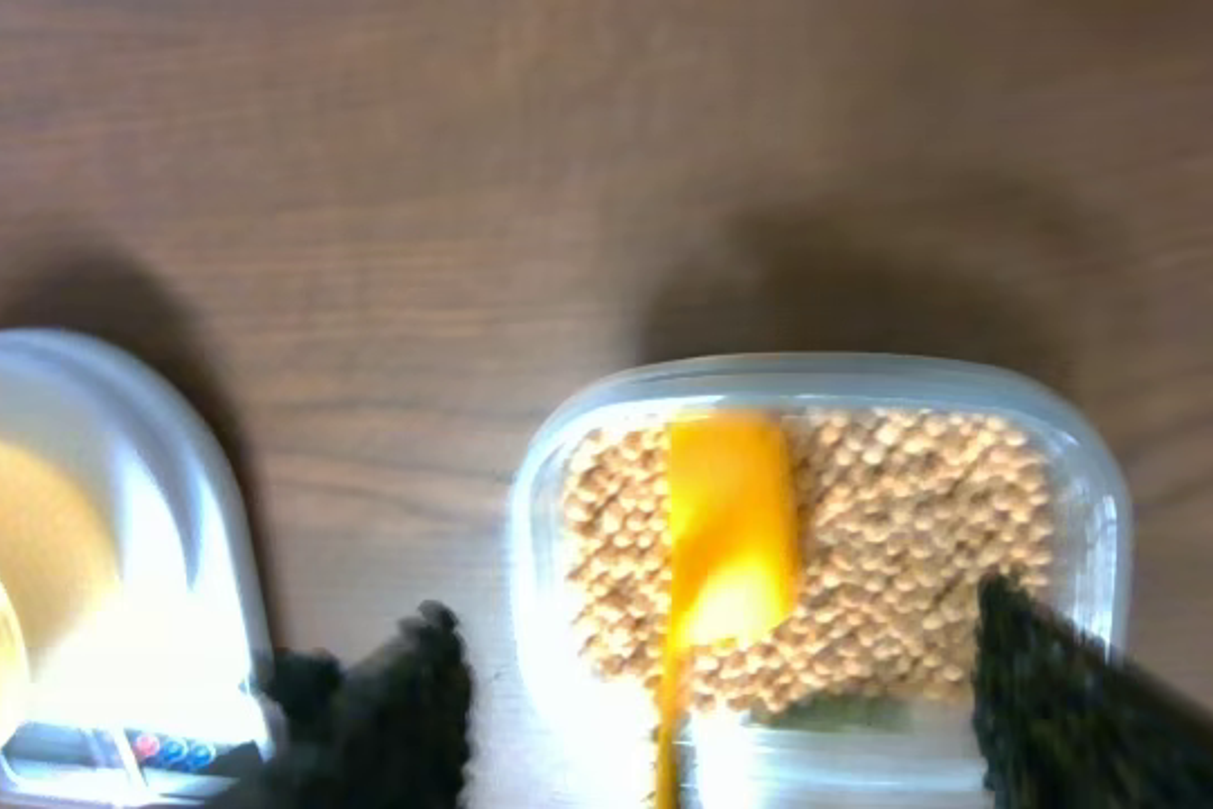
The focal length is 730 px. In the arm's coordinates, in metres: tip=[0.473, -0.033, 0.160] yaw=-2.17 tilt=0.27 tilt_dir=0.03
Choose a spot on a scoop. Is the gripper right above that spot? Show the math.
Scoop: pixel (731, 468)
Where the gripper would land: (764, 455)
Offset right in the picture ≈ -0.008 m
Offset up in the picture ≈ -0.002 m
Picture right, in the arm's axes = (cos(yaw), sin(yaw)) = (cos(-2.17), sin(-2.17)) = (-0.564, -0.826)
Picture up, in the arm's axes = (-sin(yaw), cos(yaw)) = (0.826, -0.564)
Move = offset right × picture right + offset up × picture up = -0.008 × (-0.564, -0.826) + (-0.002) × (0.826, -0.564) = (0.003, 0.008) m
Target = tip + move = (0.473, -0.033) + (0.003, 0.008) = (0.476, -0.025) m
Length of the move = √(0.003² + 0.008²) = 0.009 m
Lined up (within 0.02 m)? 0.009 < 0.02, so yes
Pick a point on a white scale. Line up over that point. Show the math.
White scale: pixel (147, 731)
Where the gripper would land: (764, 455)
Offset right in the picture ≈ -0.275 m
Offset up in the picture ≈ -0.159 m
Picture right, in the arm's axes = (cos(yaw), sin(yaw)) = (cos(-2.17), sin(-2.17)) = (-0.564, -0.826)
Picture up, in the arm's axes = (-sin(yaw), cos(yaw)) = (0.826, -0.564)
Move = offset right × picture right + offset up × picture up = -0.275 × (-0.564, -0.826) + (-0.159) × (0.826, -0.564) = (0.024, 0.317) m
Target = tip + move = (0.473, -0.033) + (0.024, 0.317) = (0.497, 0.284) m
Length of the move = √(0.024² + 0.317²) = 0.318 m
Lined up to begin with (within 0.02 m)? 0.318 ≥ 0.02, so no
